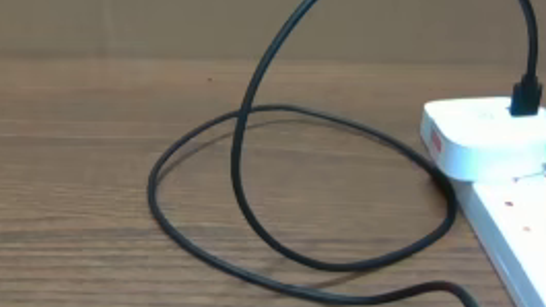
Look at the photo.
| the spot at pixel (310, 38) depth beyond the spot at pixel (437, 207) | 17.8 cm |
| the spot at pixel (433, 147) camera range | 43.8 cm |
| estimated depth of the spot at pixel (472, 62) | 61.7 cm |
